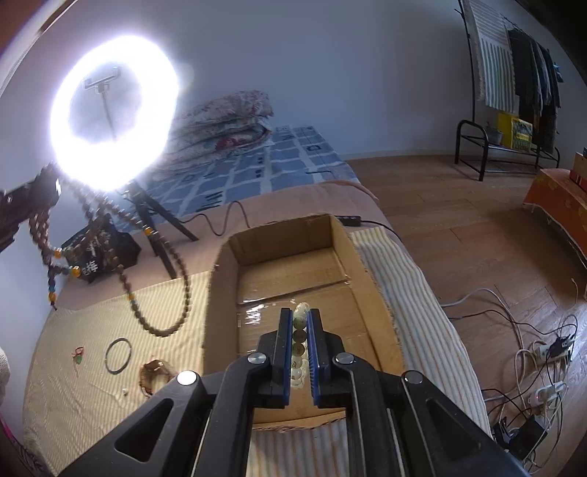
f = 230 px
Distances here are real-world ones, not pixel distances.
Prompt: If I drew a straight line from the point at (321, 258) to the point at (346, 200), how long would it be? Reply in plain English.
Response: About 20.4 cm apart.

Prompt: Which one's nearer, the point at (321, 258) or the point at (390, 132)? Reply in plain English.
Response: The point at (321, 258), I think.

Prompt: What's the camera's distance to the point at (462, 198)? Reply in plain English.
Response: Estimated at 97.5 cm.

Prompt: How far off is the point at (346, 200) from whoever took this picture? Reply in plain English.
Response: The depth is 48.1 cm.

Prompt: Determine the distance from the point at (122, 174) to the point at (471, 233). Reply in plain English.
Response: I'd say 117.8 cm.

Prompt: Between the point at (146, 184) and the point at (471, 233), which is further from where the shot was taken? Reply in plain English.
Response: The point at (146, 184), I'd say.

